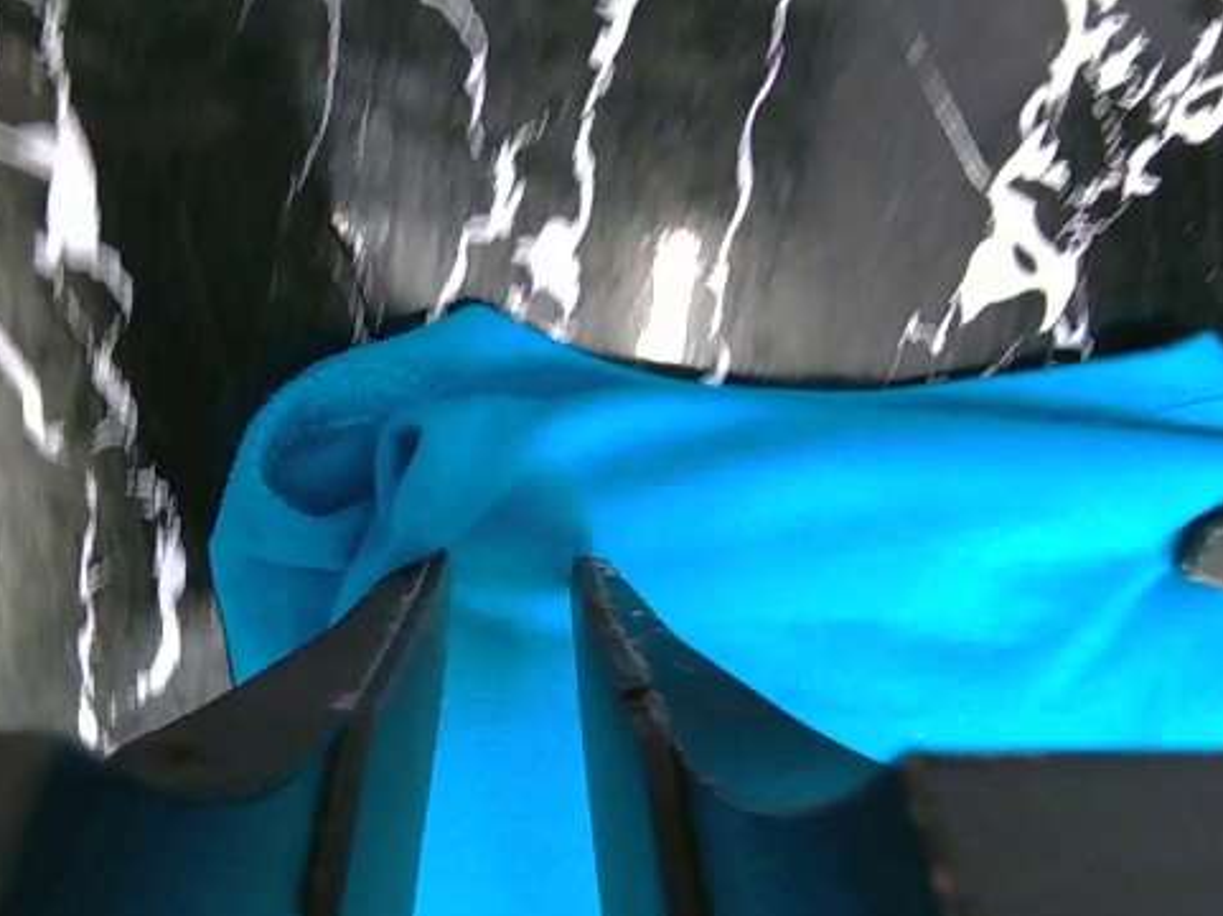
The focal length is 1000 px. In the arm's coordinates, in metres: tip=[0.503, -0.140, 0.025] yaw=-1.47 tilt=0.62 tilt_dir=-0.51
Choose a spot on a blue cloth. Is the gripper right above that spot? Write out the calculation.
Blue cloth: pixel (926, 566)
Where the gripper would land: (489, 567)
Error right in the picture ≈ 0.086 m
Error up in the picture ≈ -0.014 m
Picture right, in the arm's axes = (cos(yaw), sin(yaw)) = (cos(-1.47), sin(-1.47)) = (0.101, -0.995)
Picture up, in the arm's axes = (-sin(yaw), cos(yaw)) = (0.995, 0.101)
Move = error right * picture right + error up * picture up = 0.086 * (0.101, -0.995) + (-0.014) * (0.995, 0.101) = (-0.005, -0.087) m
Target = tip + move = (0.503, -0.140) + (-0.005, -0.087) = (0.498, -0.227) m
Distance to move = sqrt((-0.005)^2 + (-0.087)^2) = 0.087 m
Lined up (within 0.02 m)? 0.087 >= 0.02, so no
